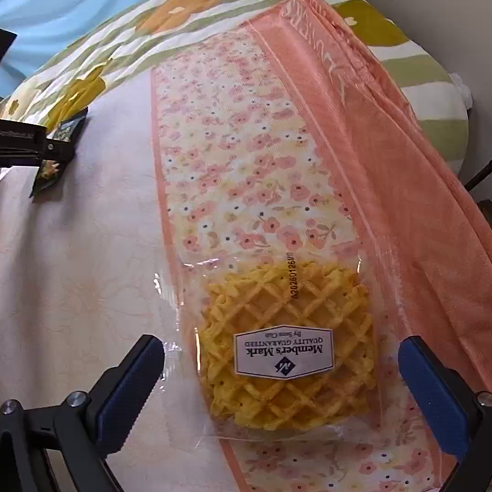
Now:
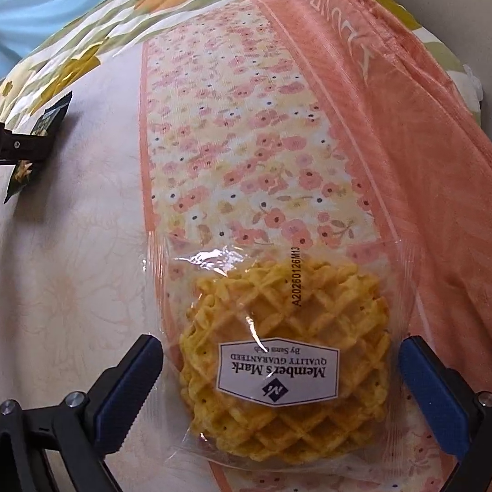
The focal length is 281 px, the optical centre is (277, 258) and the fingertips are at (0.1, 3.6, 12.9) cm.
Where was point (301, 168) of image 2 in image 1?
[292, 183]
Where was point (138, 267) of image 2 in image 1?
[158, 269]
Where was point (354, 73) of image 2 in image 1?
[336, 98]
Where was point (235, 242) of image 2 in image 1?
[239, 245]
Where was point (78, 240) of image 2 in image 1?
[102, 247]
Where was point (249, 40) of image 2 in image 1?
[246, 69]
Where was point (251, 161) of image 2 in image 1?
[251, 179]
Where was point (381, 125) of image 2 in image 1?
[358, 143]
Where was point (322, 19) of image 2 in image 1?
[310, 47]
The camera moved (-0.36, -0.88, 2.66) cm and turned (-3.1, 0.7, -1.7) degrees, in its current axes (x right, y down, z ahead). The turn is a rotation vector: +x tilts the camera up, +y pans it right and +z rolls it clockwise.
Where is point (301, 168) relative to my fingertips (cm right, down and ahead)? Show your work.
In image 1: (292, 183)
Lens distortion: small
Corrected for the turn = (292, 183) rotated by (3.1, -0.7, 1.7) degrees = (291, 167)
Parallax in x = 291 − 301 = -10 px
Pixels from centre = 291 − 277 = 14 px
Depth = (focal length × move right − pixels from centre × move ahead) ÷ parallax = (281 × (-0.36) − 14 × 2.66) ÷ (-10) = (-101.16 − 37.24) ÷ (-10) = -138.4 ÷ (-10) = 13.8 cm
Right of the camera ≈ 1.2 cm
Down from the camera ≈ -4.6 cm
Offset = (right, down, depth) − fingertips = (1.2, -4.6, 13.8) − (0.1, 3.6, 12.9) = (1.1, -8.2, 0.9) cm
Between the fingers? no
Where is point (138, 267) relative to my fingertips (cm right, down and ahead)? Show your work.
In image 1: (158, 269)
Lens distortion: noticeable, but triangulation still works here
Corrected for the turn = (158, 269) rotated by (3.1, -0.7, 1.7) degrees = (154, 250)
Parallax in y = 250 − 267 = -17 px
Pixels from centre = 250 − 258 = -8 px
Depth = (focal length × move down − pixels from centre × move ahead) ÷ parallax = (281 × (-0.88) − (-8) × 2.66) ÷ (-17) = (-247.28 − (-21.28)) ÷ (-17) = -226 ÷ (-17) = 13.3 cm
Right of the camera ≈ -7.2 cm
Down from the camera ≈ 0.5 cm
Offset = (right, down, depth) − fingertips = (-7.2, 0.5, 13.3) − (0.1, 3.6, 12.9) = (-7.3, -3.1, 0.4) cm
Between the fingers? no
